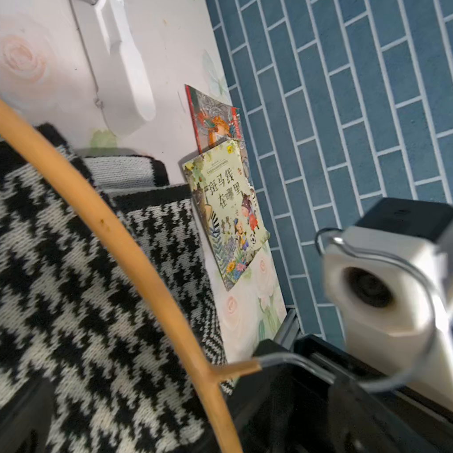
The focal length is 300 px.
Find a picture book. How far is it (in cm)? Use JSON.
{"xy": [224, 195], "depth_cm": 46.4}
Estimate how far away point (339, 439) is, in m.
0.093
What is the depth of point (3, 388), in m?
0.138
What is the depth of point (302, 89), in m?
0.574
